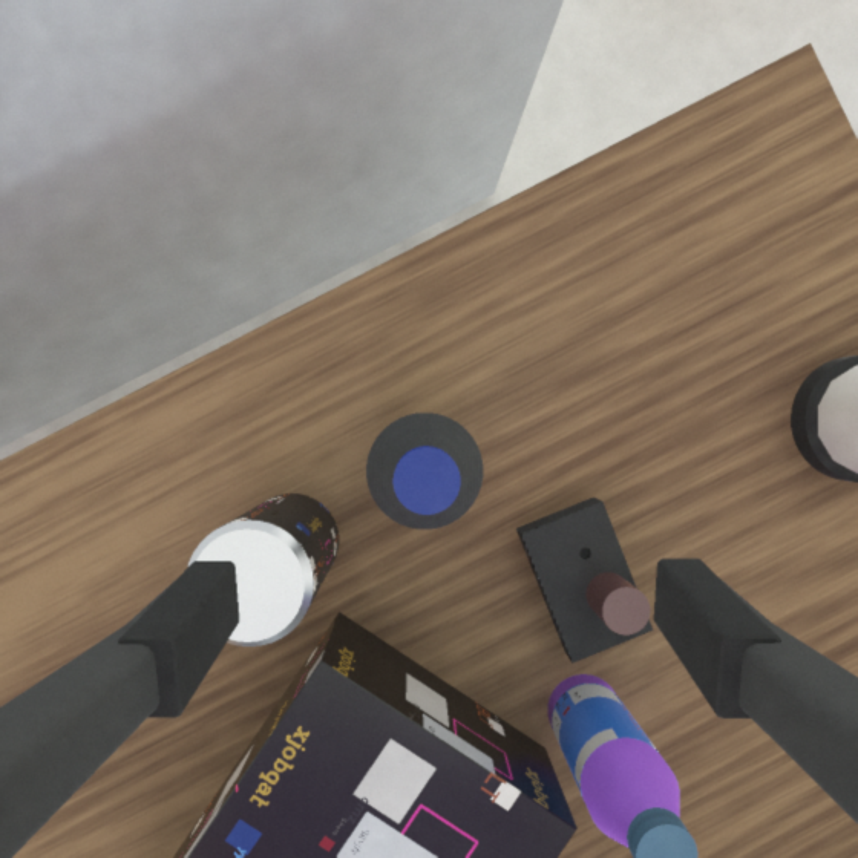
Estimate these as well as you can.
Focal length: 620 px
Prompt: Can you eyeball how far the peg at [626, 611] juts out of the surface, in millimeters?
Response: 37

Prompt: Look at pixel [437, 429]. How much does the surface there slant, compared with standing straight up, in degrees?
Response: 29

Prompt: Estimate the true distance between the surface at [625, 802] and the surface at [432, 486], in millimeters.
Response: 201

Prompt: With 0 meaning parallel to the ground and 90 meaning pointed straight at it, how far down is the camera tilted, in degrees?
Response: 88

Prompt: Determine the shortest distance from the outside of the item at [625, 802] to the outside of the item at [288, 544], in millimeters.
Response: 183

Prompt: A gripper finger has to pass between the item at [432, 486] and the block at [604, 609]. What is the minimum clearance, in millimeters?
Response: 53

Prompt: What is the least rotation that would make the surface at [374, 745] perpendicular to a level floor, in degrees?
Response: 90

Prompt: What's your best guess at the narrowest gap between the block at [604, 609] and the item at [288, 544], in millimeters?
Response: 125

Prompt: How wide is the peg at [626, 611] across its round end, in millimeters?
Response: 30

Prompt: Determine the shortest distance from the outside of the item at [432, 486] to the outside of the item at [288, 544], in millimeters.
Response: 44

